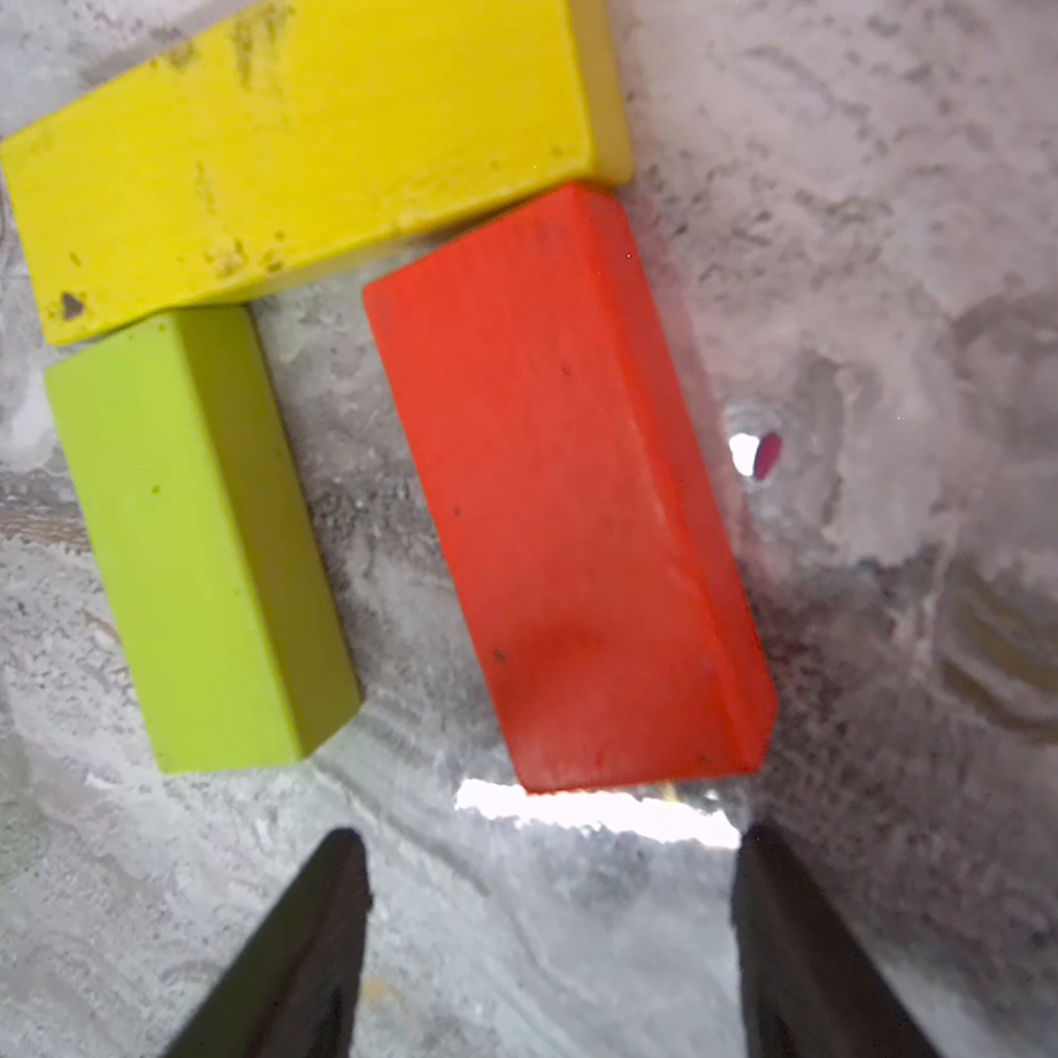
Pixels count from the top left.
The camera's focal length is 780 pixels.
For the lime green block seen at (200,534), the width is three centimetres.
A straight line from the long yellow block seen at (322,105) to the red block seen at (572,488) would be five centimetres long.
The z-distance from the camera to the long yellow block seen at (322,105) is nine centimetres.
Of the lime green block seen at (200,534) and the red block seen at (572,488), the more remote from the camera is the lime green block.
End to end, the lime green block seen at (200,534) spans about six centimetres.
